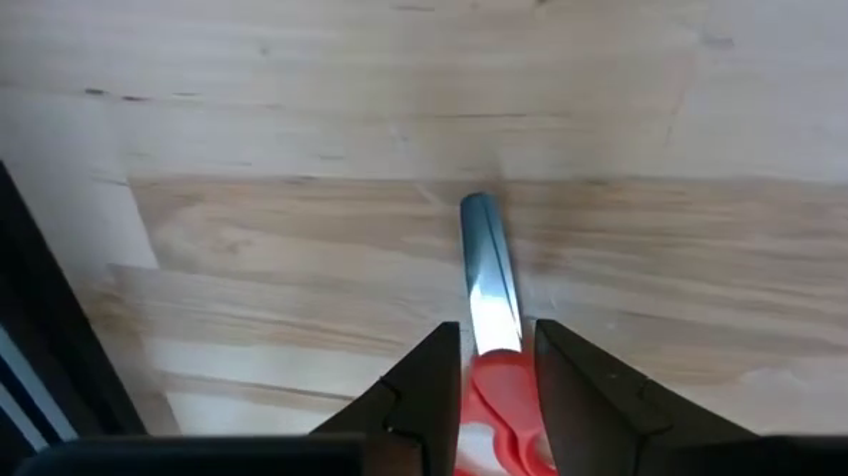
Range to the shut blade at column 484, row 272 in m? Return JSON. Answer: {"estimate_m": 0.110}
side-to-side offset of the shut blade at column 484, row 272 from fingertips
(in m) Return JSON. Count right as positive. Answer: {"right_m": -0.005}
